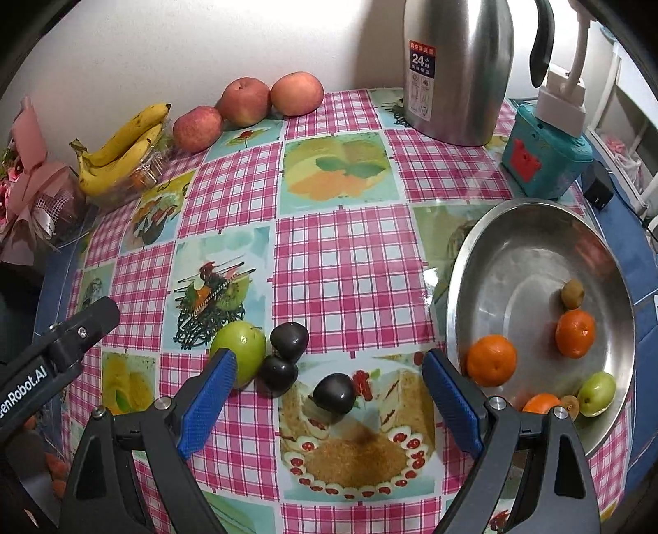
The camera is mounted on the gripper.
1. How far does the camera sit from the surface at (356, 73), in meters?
Somewhere near 0.285 meters.
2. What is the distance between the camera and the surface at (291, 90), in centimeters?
Close to 25.6 centimeters.
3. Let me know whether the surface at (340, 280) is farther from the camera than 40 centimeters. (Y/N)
N
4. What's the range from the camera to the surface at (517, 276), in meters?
Roughly 0.171 meters from the viewpoint.
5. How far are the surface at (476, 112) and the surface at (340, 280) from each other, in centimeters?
About 23.9 centimeters, straight-line.
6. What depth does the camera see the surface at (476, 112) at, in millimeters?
Estimated at 193 millimeters.
